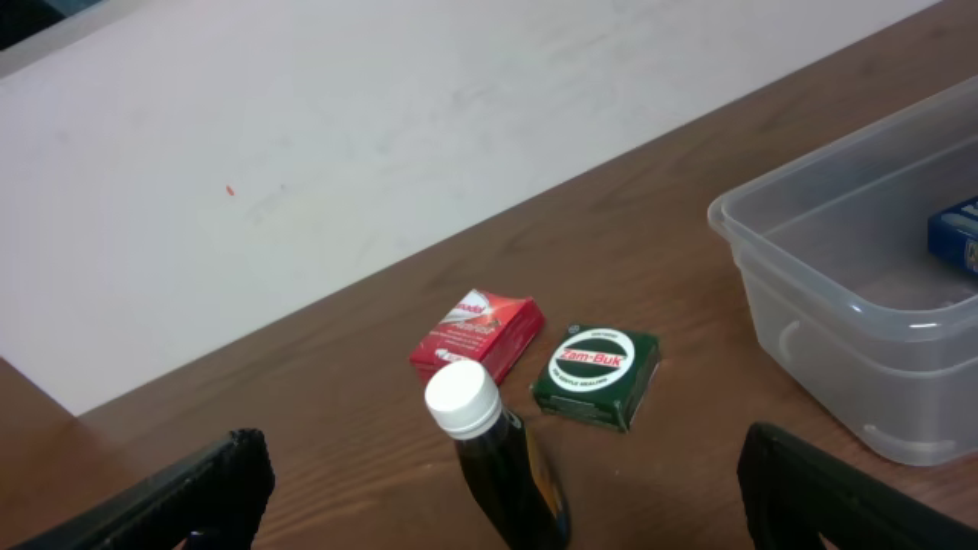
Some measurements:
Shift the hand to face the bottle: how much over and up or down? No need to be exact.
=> Move the gripper 1 centimeter right and 11 centimeters down.
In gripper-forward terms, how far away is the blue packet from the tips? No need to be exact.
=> Roughly 19 centimeters ahead of the tips.
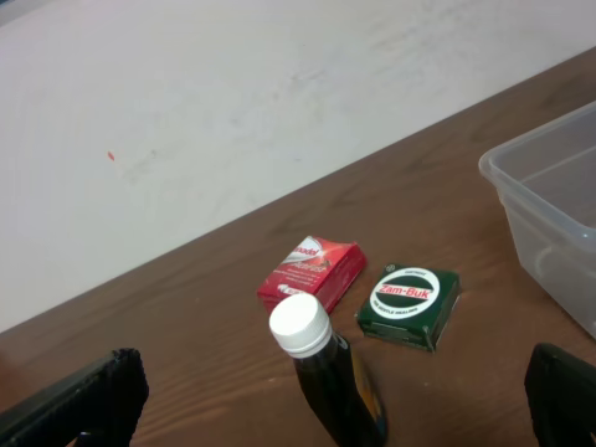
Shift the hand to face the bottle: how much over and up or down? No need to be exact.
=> Move the gripper 1 centimeter right and 11 centimeters down.
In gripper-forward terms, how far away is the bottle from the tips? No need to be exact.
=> Roughly 9 centimeters ahead of the tips.
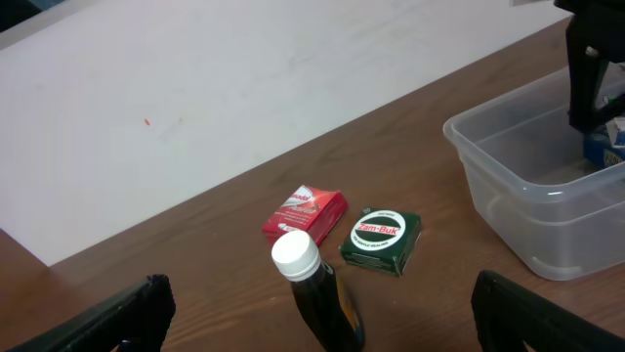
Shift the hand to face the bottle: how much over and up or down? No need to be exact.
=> Move the gripper 1 centimeter right and 11 centimeters down.
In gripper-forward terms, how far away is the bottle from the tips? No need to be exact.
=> Roughly 9 centimeters ahead of the tips.
